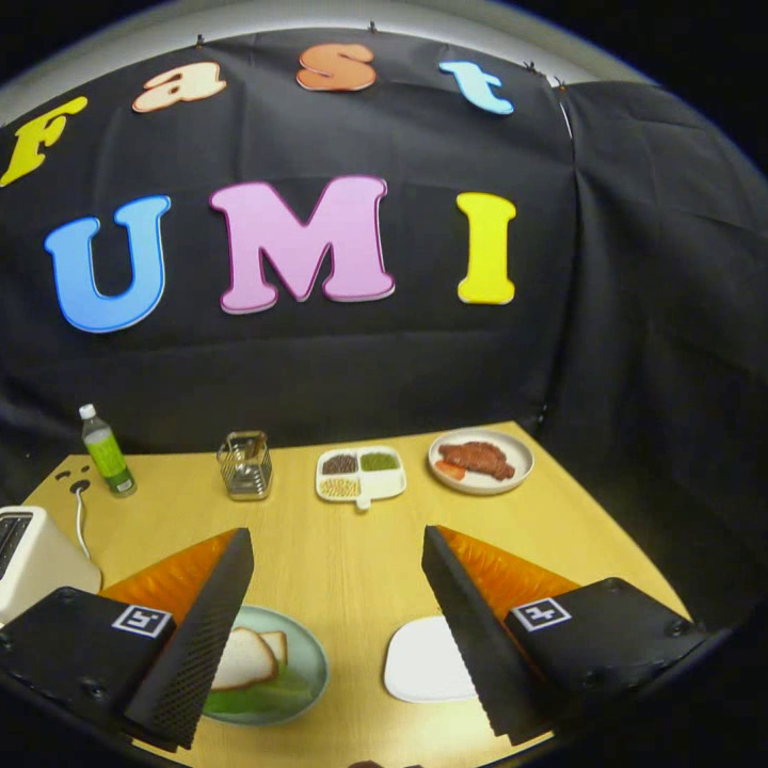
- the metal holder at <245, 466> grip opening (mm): 92
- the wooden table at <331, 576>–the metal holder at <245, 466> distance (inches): 10.4
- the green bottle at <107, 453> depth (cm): 55.5
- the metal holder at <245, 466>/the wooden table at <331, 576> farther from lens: metal holder
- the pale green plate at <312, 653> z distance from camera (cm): 28.0
